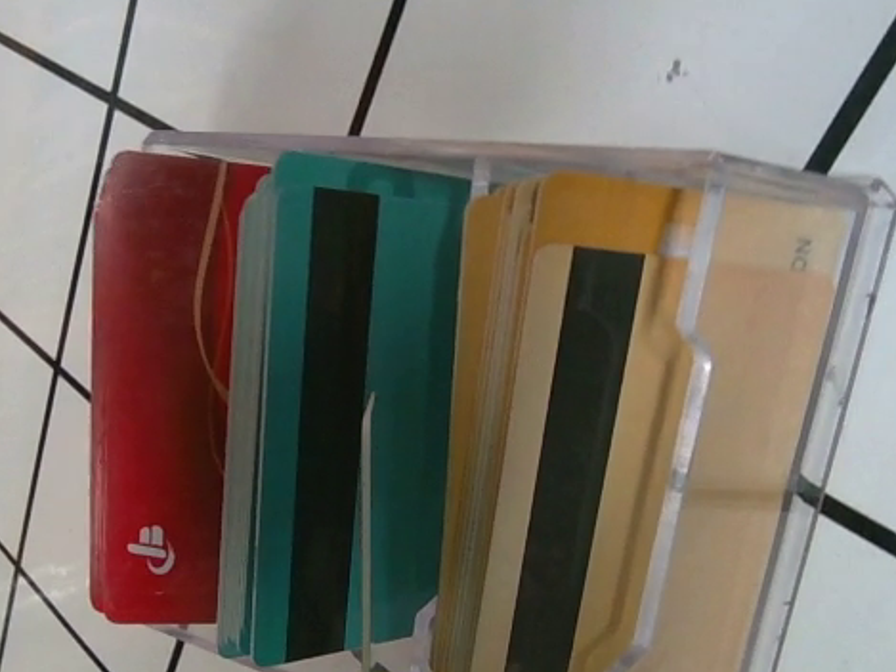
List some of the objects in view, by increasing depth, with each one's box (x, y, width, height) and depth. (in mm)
1. red card: [90, 153, 177, 471], 135 mm
2. teal card: [220, 153, 250, 511], 137 mm

